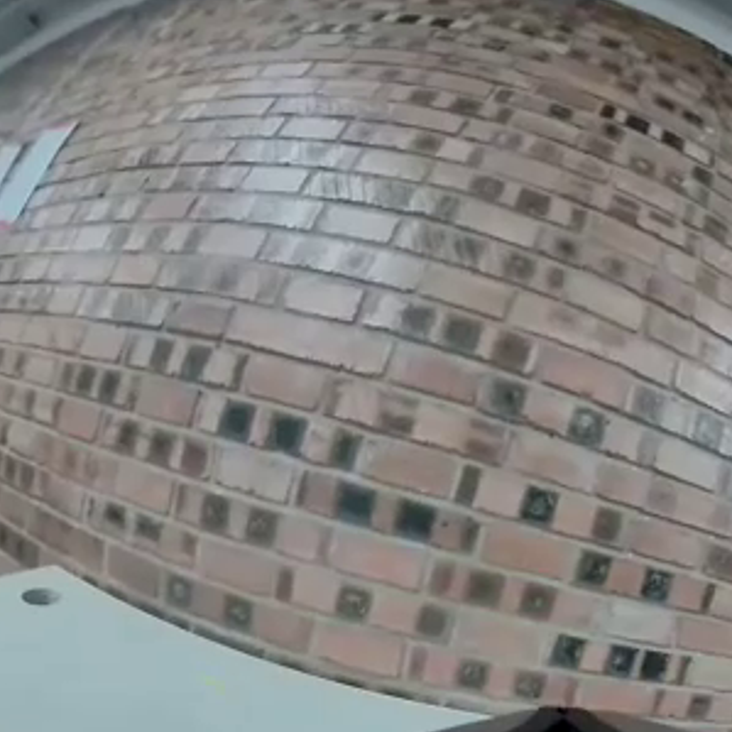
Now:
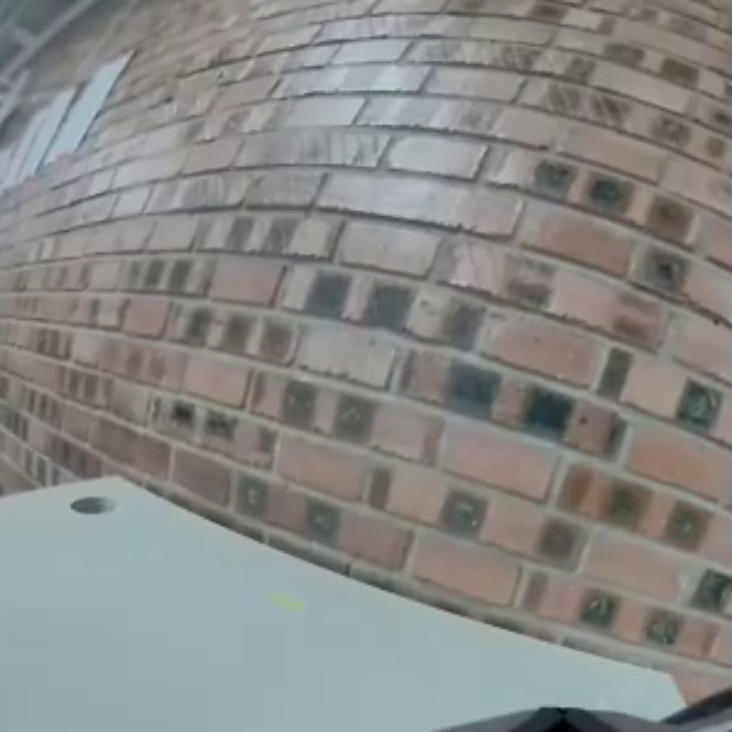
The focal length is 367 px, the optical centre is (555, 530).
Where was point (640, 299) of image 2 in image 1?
[487, 423]
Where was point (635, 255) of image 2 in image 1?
[482, 386]
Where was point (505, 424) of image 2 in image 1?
[382, 531]
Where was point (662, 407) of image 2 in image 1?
[508, 509]
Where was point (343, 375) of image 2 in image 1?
[251, 491]
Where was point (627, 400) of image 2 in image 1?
[479, 506]
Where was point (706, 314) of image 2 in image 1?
[542, 430]
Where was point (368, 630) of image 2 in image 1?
[281, 703]
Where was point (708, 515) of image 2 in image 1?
[555, 591]
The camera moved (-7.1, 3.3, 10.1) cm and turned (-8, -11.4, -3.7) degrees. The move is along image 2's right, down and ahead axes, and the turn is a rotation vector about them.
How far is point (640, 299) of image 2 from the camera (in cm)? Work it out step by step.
Match in image 1: (487, 423)
Lens distortion: too large to triangulate
Depth by eye ~ 32.3 cm
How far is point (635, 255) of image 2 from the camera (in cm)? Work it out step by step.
Match in image 1: (482, 386)
Lens distortion: too large to triangulate
Depth by eye ~ 31.3 cm
